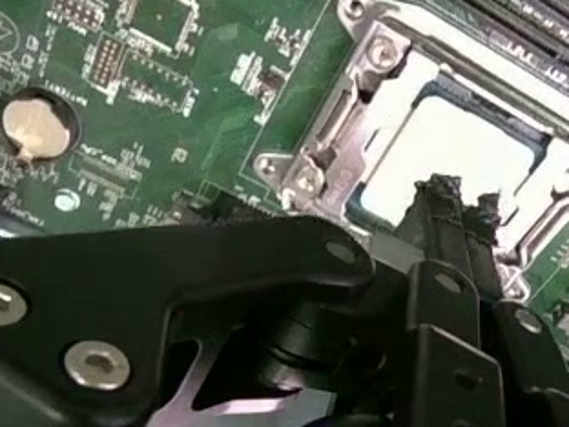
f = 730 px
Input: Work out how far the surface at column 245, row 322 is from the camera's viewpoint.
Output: The surface at column 245, row 322 is at a depth of 10.3cm.
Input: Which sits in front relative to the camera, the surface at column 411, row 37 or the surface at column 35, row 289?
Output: Checking the surface at column 411, row 37 against the surface at column 35, row 289, the one with less depth is the surface at column 35, row 289.
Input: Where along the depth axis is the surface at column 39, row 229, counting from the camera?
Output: From the viewpoint of this photo, the surface at column 39, row 229 is 26.2cm away.
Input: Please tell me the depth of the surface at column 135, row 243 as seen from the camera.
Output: The surface at column 135, row 243 appears at a camera distance of 9.5cm.
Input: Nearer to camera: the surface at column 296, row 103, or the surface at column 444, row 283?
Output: Between the surface at column 444, row 283 and the surface at column 296, row 103, the nearer to the camera turns out to be the surface at column 444, row 283.
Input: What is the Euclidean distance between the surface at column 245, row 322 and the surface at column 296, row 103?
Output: The direct distance between the surface at column 245, row 322 and the surface at column 296, row 103 works out to 12.6cm.
